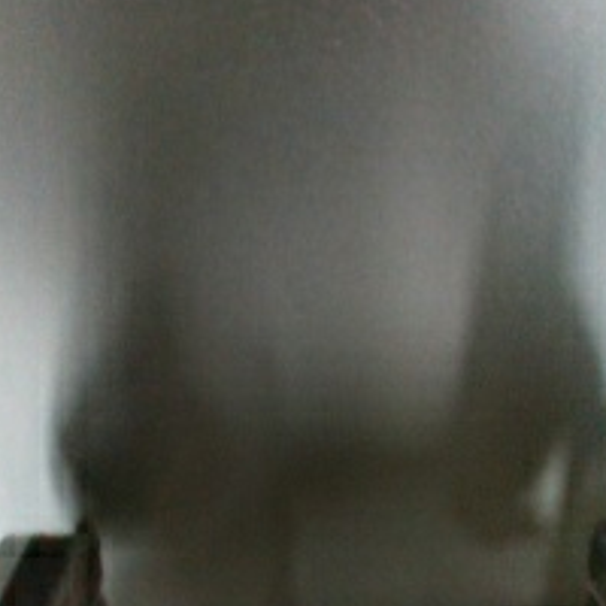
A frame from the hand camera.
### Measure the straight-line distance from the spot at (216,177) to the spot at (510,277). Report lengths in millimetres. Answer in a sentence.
I get 48 mm.

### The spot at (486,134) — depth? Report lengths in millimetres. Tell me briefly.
Looks like 71 mm.

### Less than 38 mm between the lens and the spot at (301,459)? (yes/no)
no

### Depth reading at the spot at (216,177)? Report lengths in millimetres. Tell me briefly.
About 71 mm.

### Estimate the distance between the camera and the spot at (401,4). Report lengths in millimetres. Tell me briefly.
About 65 mm from the camera.

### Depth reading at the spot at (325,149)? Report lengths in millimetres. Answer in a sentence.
I'd say 71 mm.

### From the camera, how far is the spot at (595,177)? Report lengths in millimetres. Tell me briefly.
Roughly 74 mm.

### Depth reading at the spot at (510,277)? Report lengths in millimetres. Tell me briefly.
About 78 mm.

